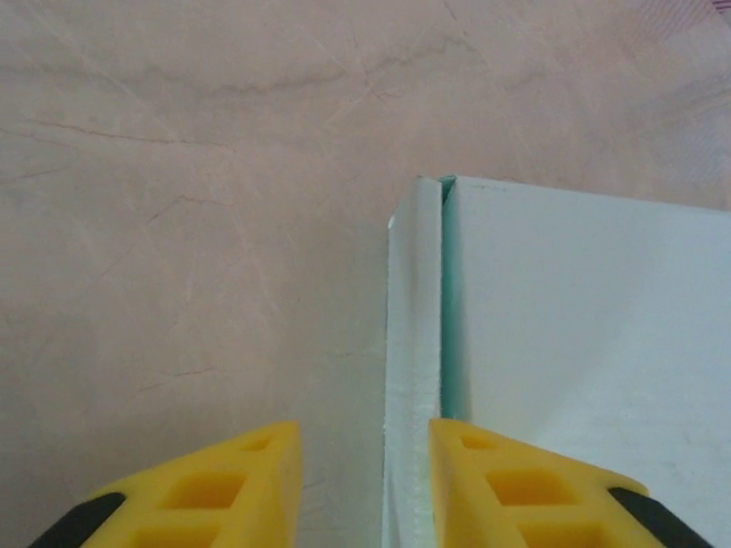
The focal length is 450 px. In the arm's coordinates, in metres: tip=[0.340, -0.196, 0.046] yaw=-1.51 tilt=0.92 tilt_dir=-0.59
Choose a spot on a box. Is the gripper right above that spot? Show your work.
Box: pixel (583, 343)
Spot straight below the gripper: (290, 432)
Error right in the image: about 0.053 m
Error up in the image: about 0.022 m
Image right, in the arm's axes = (cos(yaw), sin(yaw)) = (cos(-1.51), sin(-1.51)) = (0.061, -0.998)
Image up, in the arm's axes = (-sin(yaw), cos(yaw)) = (0.998, 0.061)
Move = error right * image right + error up * image up = 0.053 * (0.061, -0.998) + 0.022 * (0.998, 0.061) = (0.025, -0.052) m
Goal = tip + move = (0.340, -0.196) + (0.025, -0.052) = (0.365, -0.248) m
Length of the move = sqrt(0.025^2 + (-0.052)^2) = 0.058 m
Lined up (within 0.02 m)? 0.058 >= 0.02, so no
